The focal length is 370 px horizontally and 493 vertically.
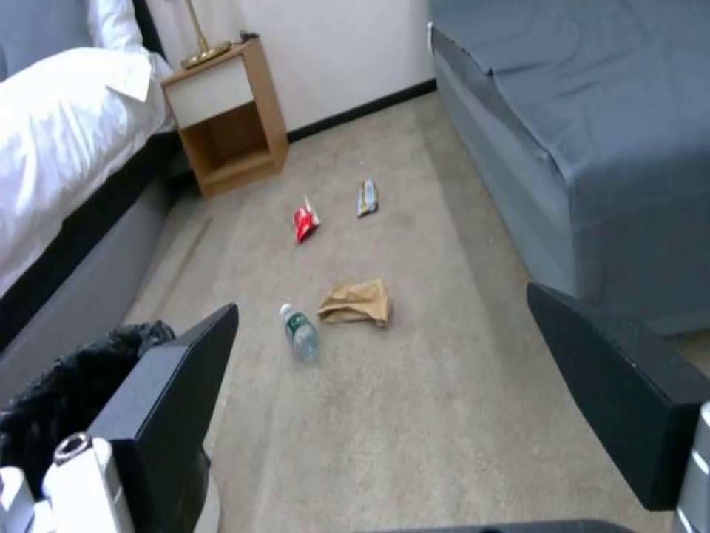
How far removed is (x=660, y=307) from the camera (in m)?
0.509

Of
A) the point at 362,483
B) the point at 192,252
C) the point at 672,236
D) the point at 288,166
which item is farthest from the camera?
the point at 288,166

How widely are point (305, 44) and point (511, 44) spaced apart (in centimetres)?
119.9

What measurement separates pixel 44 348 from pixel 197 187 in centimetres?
110.9

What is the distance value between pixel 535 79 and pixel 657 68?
0.182 metres

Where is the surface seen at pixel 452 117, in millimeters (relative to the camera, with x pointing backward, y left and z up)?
(-1306, -353, 393)

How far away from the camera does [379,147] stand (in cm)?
158.6

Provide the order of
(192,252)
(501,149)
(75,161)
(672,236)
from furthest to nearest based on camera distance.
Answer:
(192,252), (75,161), (501,149), (672,236)

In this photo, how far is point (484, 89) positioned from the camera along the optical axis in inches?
32.78

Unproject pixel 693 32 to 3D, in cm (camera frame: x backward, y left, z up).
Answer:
(-62.8, -58.5, 29.9)

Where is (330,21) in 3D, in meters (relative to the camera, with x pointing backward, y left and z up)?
(-1.777, 0.118, 0.888)

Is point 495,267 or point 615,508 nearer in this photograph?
point 615,508

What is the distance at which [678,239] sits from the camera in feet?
1.537

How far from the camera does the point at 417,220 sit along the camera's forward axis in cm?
110.0

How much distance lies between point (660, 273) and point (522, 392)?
24.5cm

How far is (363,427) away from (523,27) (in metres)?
0.871

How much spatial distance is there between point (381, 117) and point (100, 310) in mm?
1352

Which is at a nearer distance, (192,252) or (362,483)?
(362,483)

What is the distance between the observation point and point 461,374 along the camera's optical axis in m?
0.689

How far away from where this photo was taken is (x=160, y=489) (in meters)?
0.074

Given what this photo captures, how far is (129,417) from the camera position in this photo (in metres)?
0.073

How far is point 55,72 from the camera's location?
128.9 cm

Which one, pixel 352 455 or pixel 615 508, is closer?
pixel 615 508
